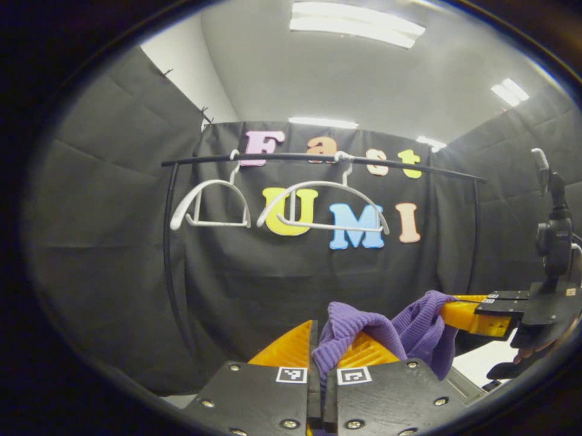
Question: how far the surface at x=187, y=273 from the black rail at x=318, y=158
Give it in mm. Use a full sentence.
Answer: A straight line from the surface at x=187, y=273 to the black rail at x=318, y=158 would be 1048 millimeters long.

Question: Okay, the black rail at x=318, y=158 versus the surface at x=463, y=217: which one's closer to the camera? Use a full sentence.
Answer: Between the black rail at x=318, y=158 and the surface at x=463, y=217, the lens is nearest to the black rail at x=318, y=158.

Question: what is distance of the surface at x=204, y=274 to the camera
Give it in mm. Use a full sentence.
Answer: The distance between the lens and the surface at x=204, y=274 is 1005 millimeters.

